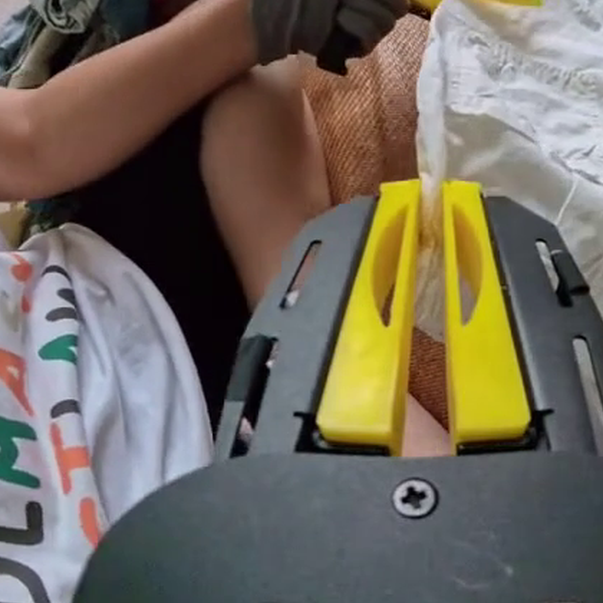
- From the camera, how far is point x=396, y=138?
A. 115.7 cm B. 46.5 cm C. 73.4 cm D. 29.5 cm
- B
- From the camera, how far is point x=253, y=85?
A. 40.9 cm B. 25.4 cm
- A
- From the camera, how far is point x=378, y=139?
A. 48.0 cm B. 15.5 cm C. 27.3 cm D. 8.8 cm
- A
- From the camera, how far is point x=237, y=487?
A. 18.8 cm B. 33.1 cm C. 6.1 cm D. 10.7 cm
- C
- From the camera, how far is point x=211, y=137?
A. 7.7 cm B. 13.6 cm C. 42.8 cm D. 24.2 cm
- C
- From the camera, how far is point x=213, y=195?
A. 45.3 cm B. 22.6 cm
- A
